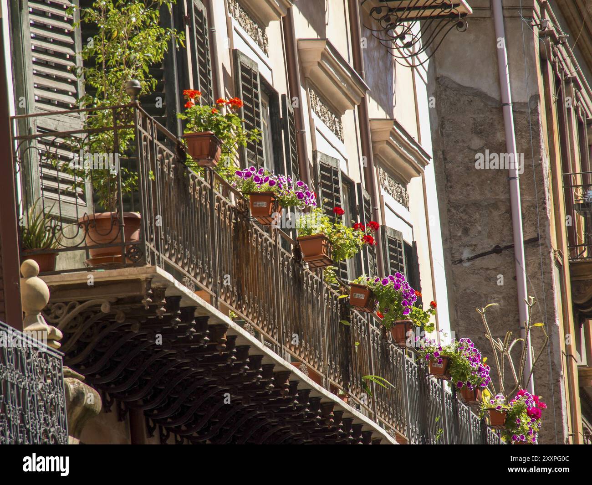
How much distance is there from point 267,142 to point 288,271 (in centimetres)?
282

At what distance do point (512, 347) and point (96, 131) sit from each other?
568 inches

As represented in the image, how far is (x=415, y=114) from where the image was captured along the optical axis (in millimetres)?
20828

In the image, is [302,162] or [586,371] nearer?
[302,162]

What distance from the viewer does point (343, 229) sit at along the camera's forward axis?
1174cm

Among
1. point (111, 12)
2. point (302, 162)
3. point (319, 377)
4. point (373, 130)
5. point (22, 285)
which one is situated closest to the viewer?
point (22, 285)

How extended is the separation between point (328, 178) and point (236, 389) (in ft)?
17.6

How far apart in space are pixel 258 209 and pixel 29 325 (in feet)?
9.41

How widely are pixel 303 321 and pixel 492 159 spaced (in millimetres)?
11978

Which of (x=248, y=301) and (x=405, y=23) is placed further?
(x=405, y=23)

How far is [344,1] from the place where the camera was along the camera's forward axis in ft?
56.5

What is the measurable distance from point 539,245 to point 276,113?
9.30 m

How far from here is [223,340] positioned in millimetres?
9047

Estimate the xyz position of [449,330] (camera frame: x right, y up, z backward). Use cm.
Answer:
(247, -141, -2134)

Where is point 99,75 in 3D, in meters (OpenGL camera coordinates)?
(-1.37, 1.16, -9.20)

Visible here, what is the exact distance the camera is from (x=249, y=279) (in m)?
9.77

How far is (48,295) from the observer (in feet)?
24.7

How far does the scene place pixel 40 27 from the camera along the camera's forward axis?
30.8 ft

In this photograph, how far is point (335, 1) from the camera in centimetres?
1672

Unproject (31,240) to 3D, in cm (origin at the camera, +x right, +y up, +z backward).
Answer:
(-166, 1, -829)

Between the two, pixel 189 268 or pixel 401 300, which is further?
pixel 401 300

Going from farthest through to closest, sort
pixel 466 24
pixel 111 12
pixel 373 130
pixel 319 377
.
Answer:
pixel 466 24
pixel 373 130
pixel 319 377
pixel 111 12

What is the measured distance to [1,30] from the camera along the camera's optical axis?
28.7 feet
